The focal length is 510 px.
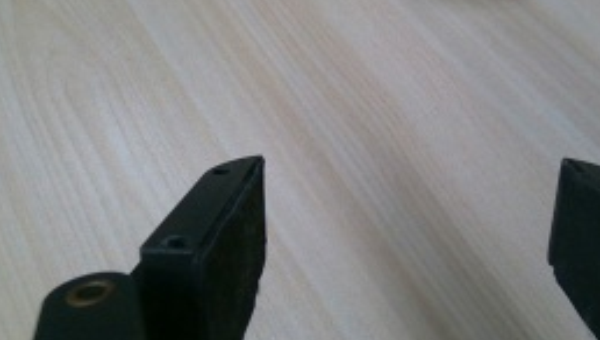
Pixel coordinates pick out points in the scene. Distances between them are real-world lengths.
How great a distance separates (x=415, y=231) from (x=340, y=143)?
1.55 inches

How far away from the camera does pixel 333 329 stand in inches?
6.28

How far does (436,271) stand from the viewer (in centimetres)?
15.6

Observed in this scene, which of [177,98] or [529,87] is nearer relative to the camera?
[529,87]

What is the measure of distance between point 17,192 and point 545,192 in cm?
18.8

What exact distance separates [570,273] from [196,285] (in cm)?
6.7

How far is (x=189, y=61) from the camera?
196mm

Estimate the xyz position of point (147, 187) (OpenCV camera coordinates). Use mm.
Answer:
(-53, 6, 188)

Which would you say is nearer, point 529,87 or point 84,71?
point 529,87

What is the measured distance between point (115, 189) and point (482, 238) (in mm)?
129

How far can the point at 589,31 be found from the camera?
0.527 ft

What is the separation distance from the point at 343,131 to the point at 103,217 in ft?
0.30

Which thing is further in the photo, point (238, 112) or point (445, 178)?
point (238, 112)

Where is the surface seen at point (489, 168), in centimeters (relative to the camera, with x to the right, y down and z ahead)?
(6.2, 0.0, 15.9)

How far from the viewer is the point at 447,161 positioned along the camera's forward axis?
16.3 cm

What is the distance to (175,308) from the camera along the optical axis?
0.237 ft

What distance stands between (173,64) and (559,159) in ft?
0.47

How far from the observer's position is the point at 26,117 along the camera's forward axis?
208 mm

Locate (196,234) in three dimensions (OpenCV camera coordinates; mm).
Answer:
(-15, 9, 75)

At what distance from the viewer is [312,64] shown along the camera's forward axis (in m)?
0.18

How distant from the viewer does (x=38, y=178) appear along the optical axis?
20.0cm
